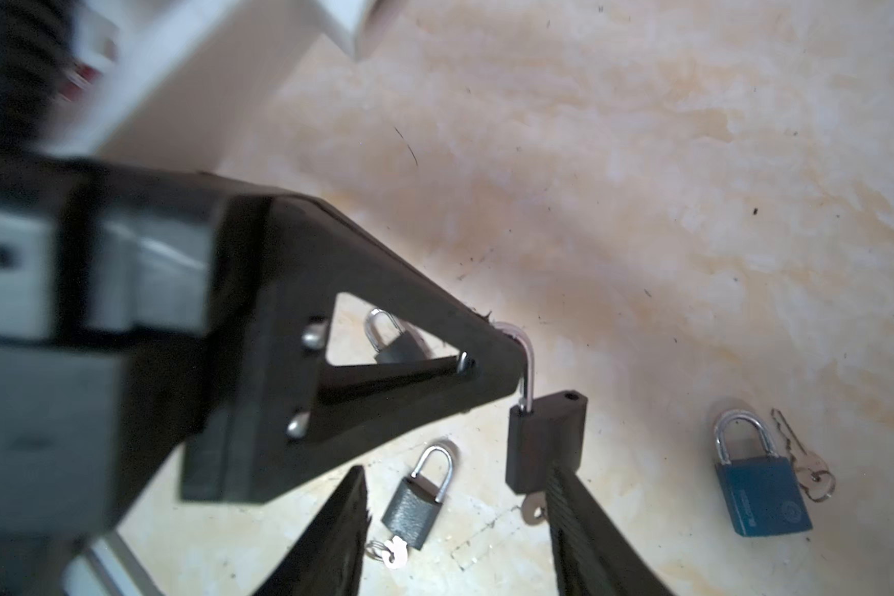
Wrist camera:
> Ignoring left-right and up-down, how far ahead of the fingers along the tool axis is the black padlock @ (545,420)? [inches] Number only.
0.8
> sideways move needed to align with the black padlock @ (545,420)? [inches]
right 1.2
